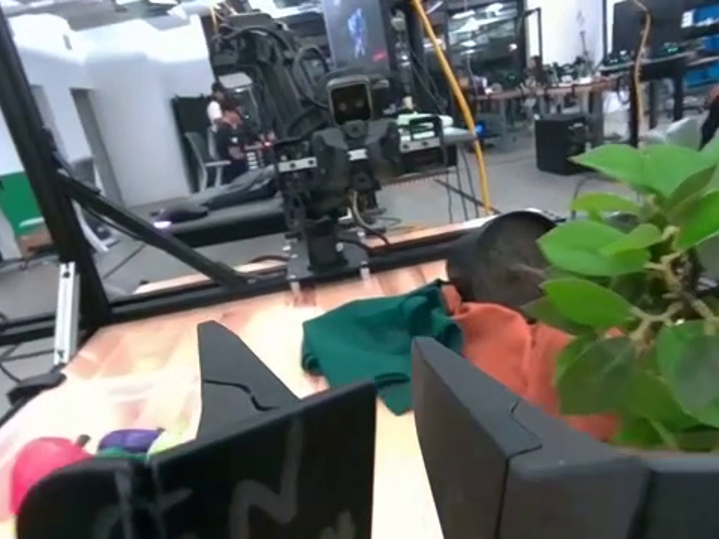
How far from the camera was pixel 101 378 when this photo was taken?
1.864 feet

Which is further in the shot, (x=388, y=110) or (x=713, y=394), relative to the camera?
(x=388, y=110)

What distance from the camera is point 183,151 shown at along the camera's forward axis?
441.2 centimetres

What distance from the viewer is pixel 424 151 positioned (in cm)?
52.1

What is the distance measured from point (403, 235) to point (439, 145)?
1.161ft

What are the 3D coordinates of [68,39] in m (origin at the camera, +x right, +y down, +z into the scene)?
(-2.548, -2.010, 4.183)

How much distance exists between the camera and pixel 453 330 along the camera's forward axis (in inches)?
17.75

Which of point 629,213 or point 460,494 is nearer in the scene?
point 460,494

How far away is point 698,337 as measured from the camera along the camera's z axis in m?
0.201

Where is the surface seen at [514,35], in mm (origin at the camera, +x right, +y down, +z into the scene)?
(1439, -2177, 4577)

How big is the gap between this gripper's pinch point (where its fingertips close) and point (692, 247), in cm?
15.9

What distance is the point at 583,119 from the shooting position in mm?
3939

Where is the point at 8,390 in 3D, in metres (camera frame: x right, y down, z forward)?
(-0.455, 0.156, 0.612)

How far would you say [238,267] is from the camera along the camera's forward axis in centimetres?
90.9

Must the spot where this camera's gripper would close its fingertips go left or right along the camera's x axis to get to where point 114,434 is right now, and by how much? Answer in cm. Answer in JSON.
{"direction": "left", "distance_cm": 20.6}

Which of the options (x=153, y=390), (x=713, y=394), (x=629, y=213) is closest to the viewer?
(x=713, y=394)

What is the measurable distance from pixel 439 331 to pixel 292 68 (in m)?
0.422

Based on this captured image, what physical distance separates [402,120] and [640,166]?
1.077 feet

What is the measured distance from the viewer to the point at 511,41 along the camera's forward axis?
4.589 metres

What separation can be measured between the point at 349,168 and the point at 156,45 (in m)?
4.469

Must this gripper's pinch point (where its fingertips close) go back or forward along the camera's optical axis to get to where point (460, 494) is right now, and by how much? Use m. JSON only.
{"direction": "back", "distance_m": 0.037}

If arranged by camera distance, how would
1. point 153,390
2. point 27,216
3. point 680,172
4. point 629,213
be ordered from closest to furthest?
point 680,172
point 629,213
point 153,390
point 27,216

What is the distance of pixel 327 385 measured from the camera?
1.538 feet

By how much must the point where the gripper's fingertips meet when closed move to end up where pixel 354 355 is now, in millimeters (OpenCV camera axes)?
(-13, 64, 364)

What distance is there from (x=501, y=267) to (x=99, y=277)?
1.905 feet

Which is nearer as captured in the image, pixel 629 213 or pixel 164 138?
pixel 629 213

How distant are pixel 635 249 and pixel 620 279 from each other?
0.076ft
